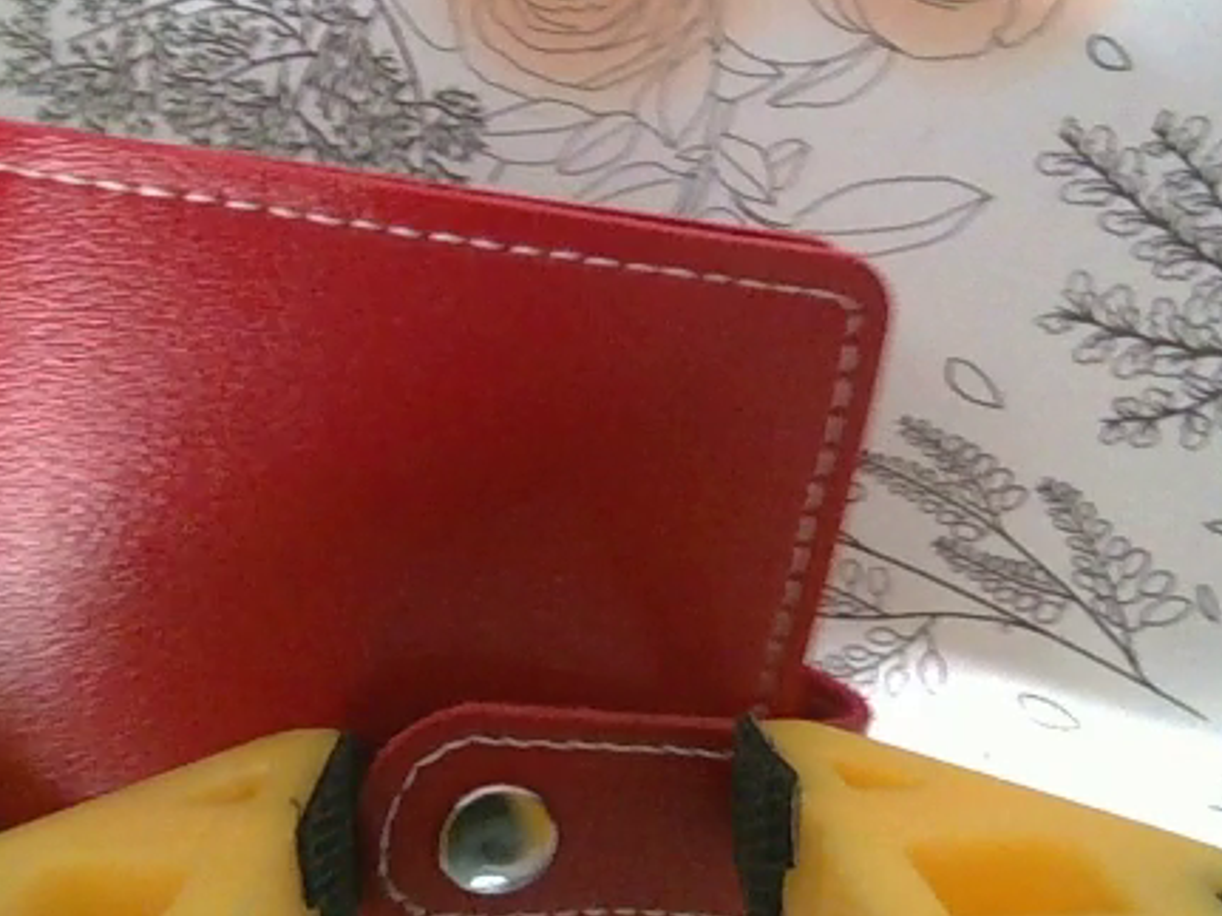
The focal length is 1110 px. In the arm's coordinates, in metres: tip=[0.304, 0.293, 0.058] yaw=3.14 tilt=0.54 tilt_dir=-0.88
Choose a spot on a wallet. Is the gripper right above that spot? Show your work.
Wallet: at (455, 475)
Going straight down, the gripper lands at: (549, 775)
Gap right in the image ≈ -0.004 m
Gap up in the image ≈ 0.026 m
Image right, in the arm's axes = (cos(yaw), sin(yaw)) = (cos(3.14), sin(3.14)) = (-1.000, 0.002)
Image up, in the arm's axes = (-sin(yaw), cos(yaw)) = (-0.002, -1.000)
Move = gap right × image right + gap up × image up = -0.004 × (-1.000, 0.002) + 0.026 × (-0.002, -1.000) = (0.004, -0.026) m
New position = tip + move = (0.304, 0.293) + (0.004, -0.026) = (0.308, 0.267) m
Length of the move = √(0.004² + (-0.026)²) = 0.026 m
Lined up (within 0.02 m)? 0.026 ≥ 0.02, so no
